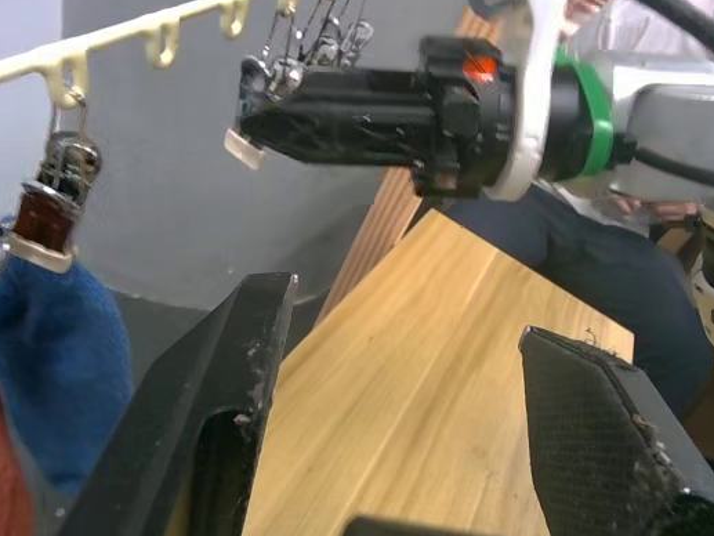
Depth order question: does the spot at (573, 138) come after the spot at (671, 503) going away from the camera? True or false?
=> True.
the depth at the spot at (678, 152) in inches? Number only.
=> 8.7
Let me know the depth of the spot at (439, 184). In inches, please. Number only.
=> 8.6
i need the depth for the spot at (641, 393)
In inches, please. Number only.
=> 2.9
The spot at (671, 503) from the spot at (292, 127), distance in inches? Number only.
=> 6.8
